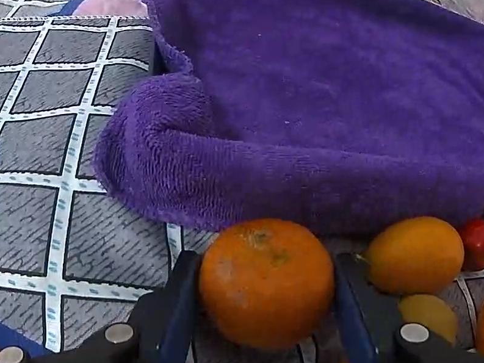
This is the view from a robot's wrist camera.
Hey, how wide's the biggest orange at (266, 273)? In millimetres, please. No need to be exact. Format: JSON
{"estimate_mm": 38}
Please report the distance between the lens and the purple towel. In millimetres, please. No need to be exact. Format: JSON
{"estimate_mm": 200}
